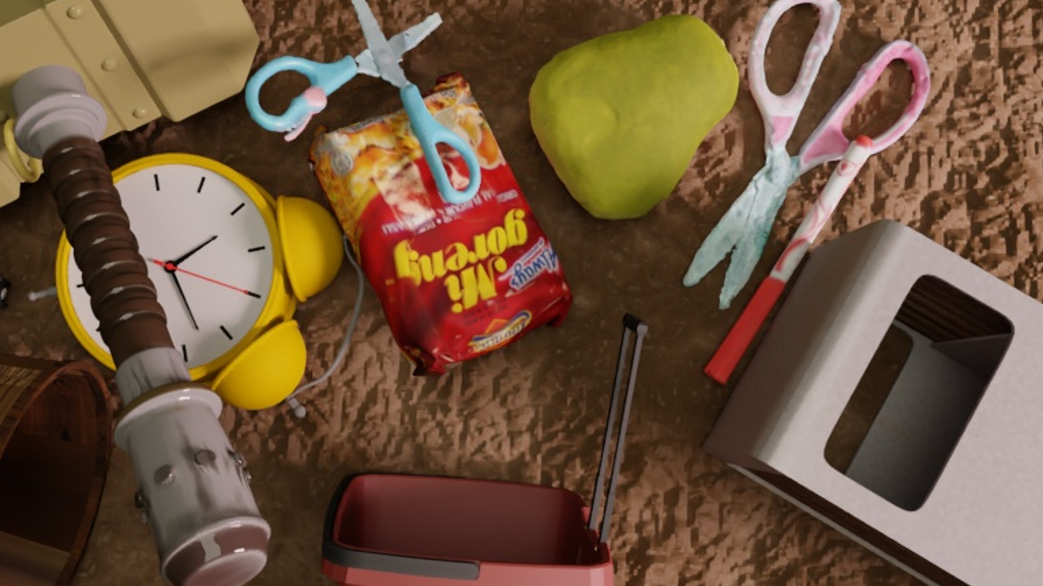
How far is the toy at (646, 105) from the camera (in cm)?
61.5
